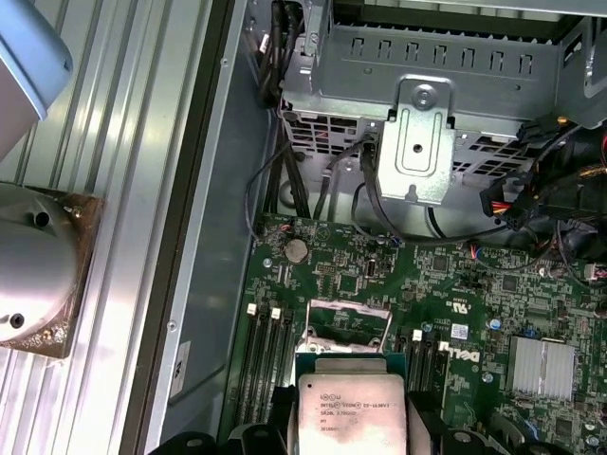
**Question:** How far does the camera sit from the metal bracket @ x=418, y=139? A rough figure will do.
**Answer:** 0.25 metres

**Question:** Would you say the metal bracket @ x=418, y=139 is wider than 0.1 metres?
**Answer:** nope

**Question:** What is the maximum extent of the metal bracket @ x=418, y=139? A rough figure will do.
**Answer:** 0.08 metres

